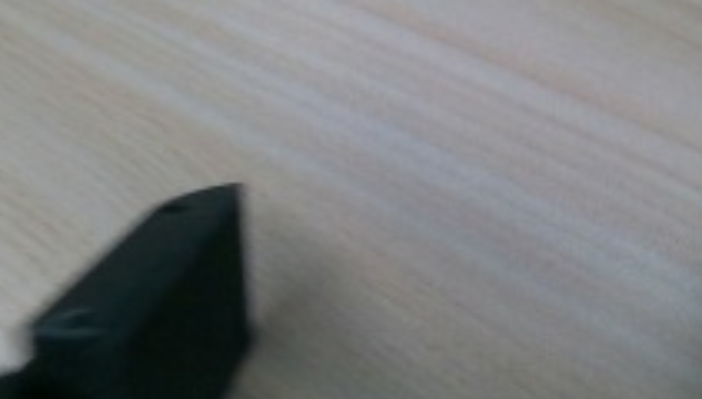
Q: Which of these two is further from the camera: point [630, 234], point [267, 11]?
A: point [267, 11]
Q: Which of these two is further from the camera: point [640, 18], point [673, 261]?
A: point [640, 18]
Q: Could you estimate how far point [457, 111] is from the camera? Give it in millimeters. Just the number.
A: 121
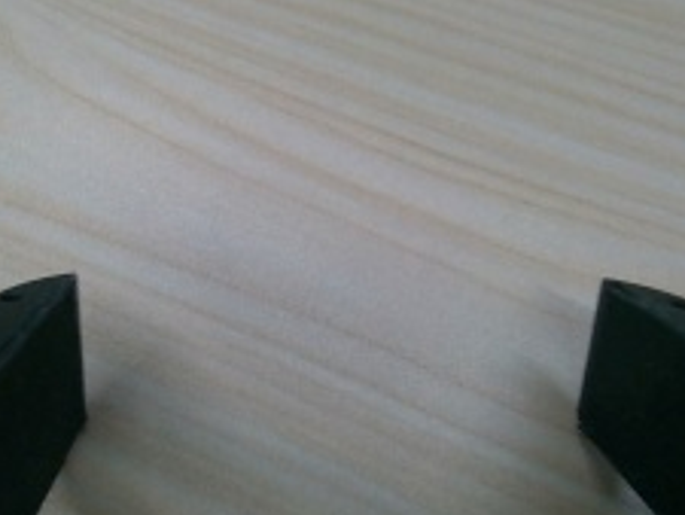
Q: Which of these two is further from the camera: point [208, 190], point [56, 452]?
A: point [208, 190]
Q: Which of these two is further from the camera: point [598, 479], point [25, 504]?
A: point [598, 479]
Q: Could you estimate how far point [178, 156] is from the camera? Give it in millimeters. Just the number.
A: 126
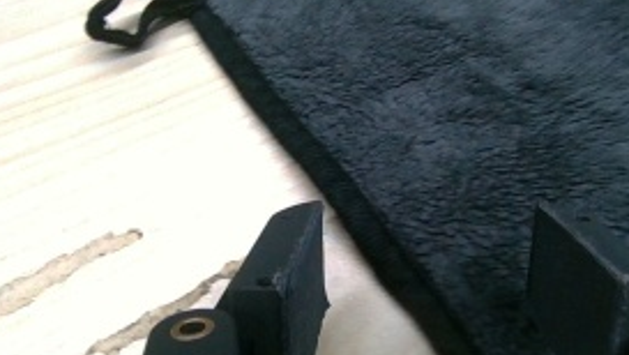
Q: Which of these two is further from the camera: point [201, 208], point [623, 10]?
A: point [623, 10]
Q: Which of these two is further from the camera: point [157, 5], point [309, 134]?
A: point [157, 5]
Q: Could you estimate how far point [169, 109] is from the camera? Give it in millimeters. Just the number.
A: 158
